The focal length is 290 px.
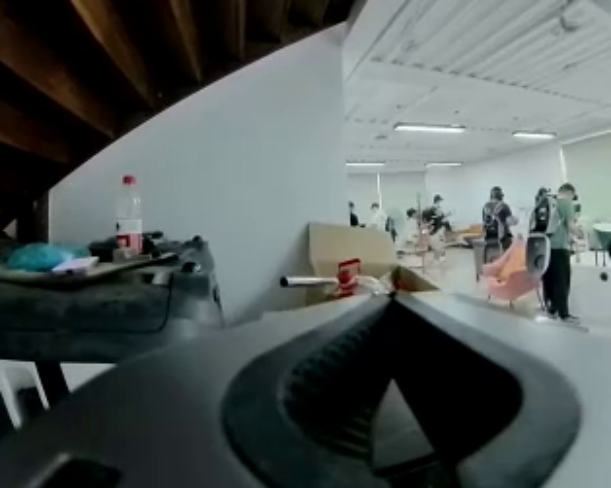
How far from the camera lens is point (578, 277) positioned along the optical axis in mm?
2532

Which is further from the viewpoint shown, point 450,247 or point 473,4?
point 450,247

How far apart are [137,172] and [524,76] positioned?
3822mm

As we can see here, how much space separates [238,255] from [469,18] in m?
2.351

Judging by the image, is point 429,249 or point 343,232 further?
point 429,249

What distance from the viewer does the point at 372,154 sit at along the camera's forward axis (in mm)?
5241

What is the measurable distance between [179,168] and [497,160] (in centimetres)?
595.3

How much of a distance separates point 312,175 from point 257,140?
1.278ft

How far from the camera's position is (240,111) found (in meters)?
1.605

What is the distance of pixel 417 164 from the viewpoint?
18.619ft

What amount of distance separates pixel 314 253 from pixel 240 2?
1319mm

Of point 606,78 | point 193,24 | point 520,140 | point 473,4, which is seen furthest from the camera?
point 520,140

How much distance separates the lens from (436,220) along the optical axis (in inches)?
193.79

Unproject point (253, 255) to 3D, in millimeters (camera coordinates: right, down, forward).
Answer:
(-294, 70, 1763)

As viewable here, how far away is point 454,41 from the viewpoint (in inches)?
73.03

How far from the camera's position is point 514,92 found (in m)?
2.686

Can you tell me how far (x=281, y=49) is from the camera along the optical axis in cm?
158.0

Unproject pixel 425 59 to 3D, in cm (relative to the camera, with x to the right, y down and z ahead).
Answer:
(109.0, -174.4, 223.2)

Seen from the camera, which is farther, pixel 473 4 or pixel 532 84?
pixel 532 84

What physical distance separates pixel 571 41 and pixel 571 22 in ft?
3.524

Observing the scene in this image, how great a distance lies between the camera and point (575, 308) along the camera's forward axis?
8.643ft

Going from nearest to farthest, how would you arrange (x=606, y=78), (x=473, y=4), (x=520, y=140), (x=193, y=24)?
1. (x=193, y=24)
2. (x=473, y=4)
3. (x=606, y=78)
4. (x=520, y=140)

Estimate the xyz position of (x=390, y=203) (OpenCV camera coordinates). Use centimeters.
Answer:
(178.0, -83.0, 604.5)
